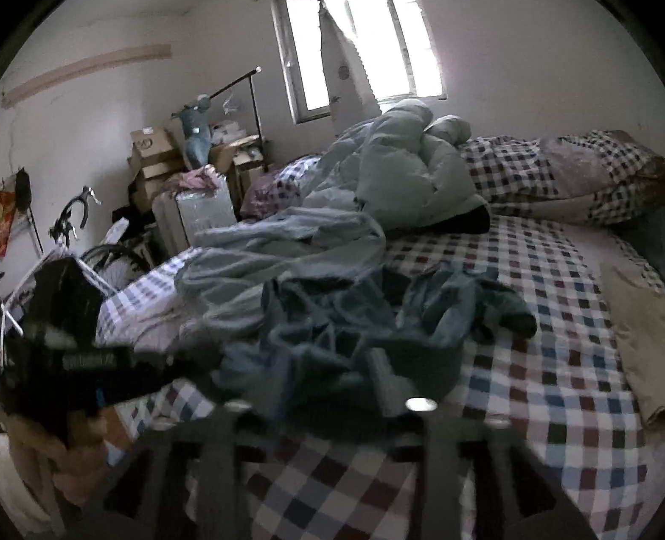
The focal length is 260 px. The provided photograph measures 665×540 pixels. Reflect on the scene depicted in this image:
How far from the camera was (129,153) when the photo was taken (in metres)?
1.36

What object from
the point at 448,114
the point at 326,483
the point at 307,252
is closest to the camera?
the point at 326,483

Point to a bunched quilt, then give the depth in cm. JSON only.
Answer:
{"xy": [411, 172], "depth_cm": 52.9}

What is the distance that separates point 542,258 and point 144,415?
0.80 m

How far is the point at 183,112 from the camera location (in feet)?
4.32

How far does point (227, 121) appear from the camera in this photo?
5.006ft

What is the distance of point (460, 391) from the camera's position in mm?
217

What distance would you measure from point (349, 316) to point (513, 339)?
0.23 meters

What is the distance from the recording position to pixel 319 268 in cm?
48.2

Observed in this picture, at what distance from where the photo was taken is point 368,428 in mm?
199

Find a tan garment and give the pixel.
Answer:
(644, 334)

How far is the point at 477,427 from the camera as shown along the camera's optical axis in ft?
0.20

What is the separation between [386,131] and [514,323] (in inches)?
21.13

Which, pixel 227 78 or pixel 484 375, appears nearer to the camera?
pixel 484 375

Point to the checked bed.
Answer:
(546, 376)

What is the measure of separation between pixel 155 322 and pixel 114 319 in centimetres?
21.4

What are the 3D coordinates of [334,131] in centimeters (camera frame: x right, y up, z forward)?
(1.3, 74.0, 125.6)

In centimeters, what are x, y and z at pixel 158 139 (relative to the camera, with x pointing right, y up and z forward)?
(-115.5, 90.0, 130.0)

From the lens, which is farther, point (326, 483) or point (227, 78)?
point (227, 78)

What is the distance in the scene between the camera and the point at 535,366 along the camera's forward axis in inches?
9.18
